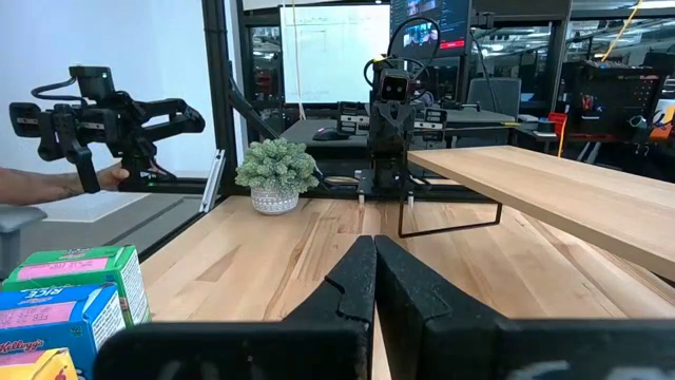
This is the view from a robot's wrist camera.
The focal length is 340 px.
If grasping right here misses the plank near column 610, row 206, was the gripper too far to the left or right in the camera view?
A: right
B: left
B
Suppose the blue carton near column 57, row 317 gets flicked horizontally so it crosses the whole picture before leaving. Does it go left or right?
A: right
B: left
A
